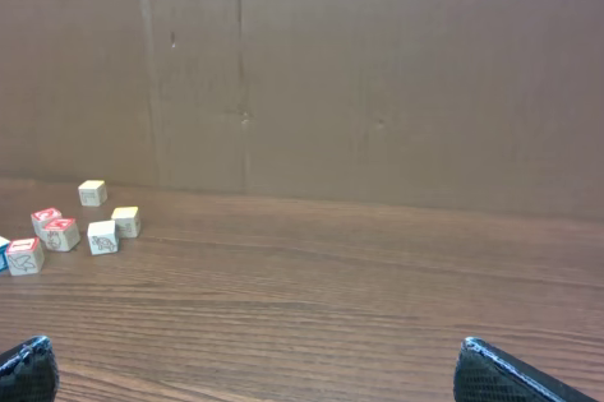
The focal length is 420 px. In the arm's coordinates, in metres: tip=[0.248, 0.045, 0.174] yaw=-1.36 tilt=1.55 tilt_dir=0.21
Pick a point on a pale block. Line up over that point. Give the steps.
Pale block: pixel (24, 250)
Spot straight below the gripper: below the image
Error right in the image ~ -0.256 m
Error up in the image ~ 0.315 m
Image right, in the arm's axes = (cos(yaw), sin(yaw)) = (cos(-1.36), sin(-1.36)) = (0.209, -0.978)
Image up, in the arm's axes = (-sin(yaw), cos(yaw)) = (0.978, 0.209)
Move = error right * image right + error up * image up = -0.256 * (0.209, -0.978) + 0.315 * (0.978, 0.209) = (0.255, 0.316) m
Goal = tip + move = (0.248, 0.045) + (0.255, 0.316) = (0.503, 0.361) m
Length of the move = sqrt(0.255**2 + 0.316**2) = 0.406 m
Lined up before moving (within 0.02 m)? 0.406 >= 0.02, so no
